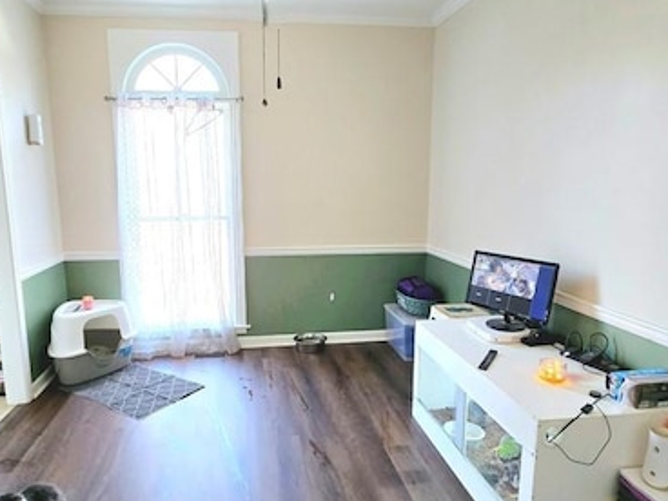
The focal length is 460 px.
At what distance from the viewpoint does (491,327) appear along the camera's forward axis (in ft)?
8.66

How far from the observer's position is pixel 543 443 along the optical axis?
1742 mm

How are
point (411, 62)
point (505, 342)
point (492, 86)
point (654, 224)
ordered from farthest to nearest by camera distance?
point (411, 62) → point (492, 86) → point (505, 342) → point (654, 224)

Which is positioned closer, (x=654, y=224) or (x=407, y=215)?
(x=654, y=224)

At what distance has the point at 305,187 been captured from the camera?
3964 mm

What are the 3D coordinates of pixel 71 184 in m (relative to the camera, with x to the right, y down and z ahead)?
(-2.14, -0.53, 3.54)

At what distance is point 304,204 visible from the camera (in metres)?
3.99

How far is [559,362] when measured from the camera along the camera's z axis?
2.09m

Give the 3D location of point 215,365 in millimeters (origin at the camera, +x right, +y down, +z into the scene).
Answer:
(-993, 947, 3648)

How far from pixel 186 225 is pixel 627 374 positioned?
3.06 meters

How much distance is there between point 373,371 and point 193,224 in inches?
74.4

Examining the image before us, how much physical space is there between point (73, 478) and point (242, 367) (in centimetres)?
155

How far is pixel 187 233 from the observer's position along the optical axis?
12.2 feet

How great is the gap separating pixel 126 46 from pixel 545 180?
3.16 meters

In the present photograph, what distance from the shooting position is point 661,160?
2006mm

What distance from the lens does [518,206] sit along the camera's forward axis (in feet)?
9.59

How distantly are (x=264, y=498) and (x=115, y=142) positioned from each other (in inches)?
112

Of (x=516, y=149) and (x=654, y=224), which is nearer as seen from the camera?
(x=654, y=224)

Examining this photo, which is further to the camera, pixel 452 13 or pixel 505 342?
pixel 452 13

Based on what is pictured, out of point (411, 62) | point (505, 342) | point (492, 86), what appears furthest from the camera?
point (411, 62)

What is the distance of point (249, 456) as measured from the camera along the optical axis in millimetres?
2465

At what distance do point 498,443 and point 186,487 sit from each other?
5.00 ft

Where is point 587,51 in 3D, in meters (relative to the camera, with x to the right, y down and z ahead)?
(1.20, -0.95, 2.36)
